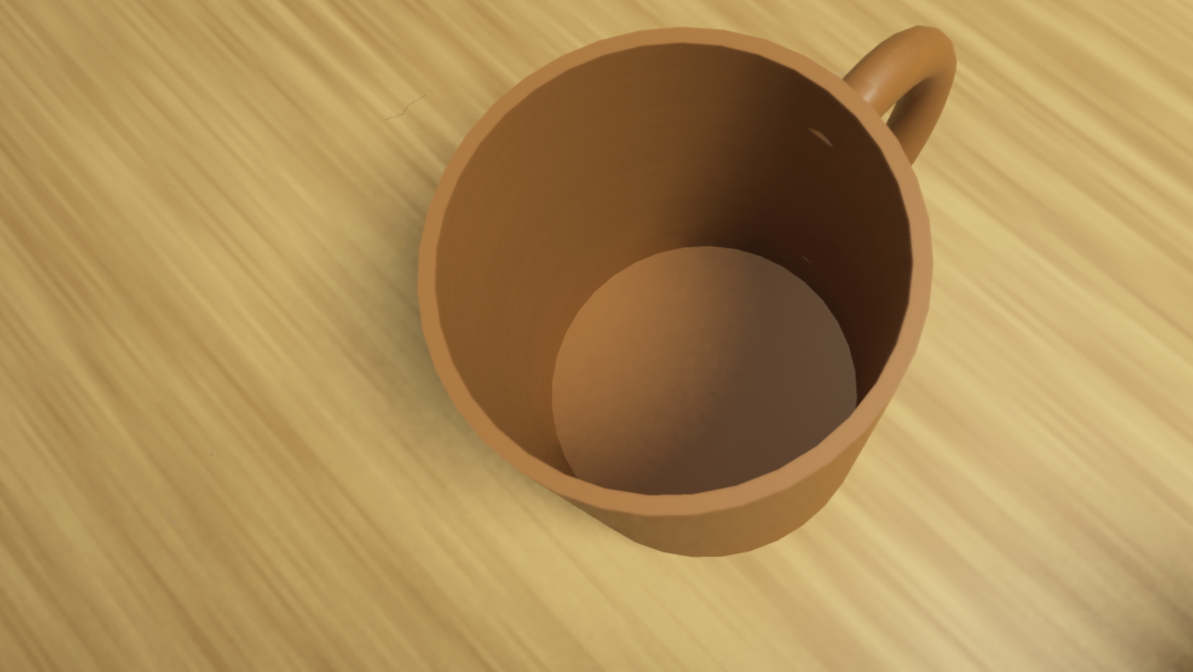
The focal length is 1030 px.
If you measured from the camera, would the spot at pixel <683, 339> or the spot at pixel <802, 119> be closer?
spot at pixel <802, 119>
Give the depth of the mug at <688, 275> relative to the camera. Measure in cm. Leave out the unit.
26.7
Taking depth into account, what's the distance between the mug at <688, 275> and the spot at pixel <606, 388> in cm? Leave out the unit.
3.6
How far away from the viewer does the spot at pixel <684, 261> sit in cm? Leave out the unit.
26.9
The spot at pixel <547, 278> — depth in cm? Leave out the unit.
23.6
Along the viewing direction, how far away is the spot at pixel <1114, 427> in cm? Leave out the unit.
24.5
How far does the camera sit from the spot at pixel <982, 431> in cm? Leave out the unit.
25.0
